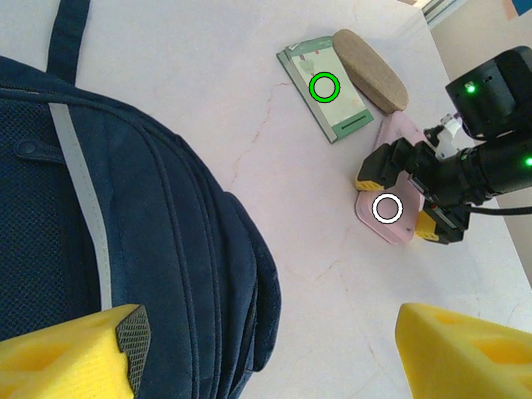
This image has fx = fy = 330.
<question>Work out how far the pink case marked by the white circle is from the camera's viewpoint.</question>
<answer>16.8 inches.</answer>
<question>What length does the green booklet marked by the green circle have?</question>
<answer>5.6 inches.</answer>
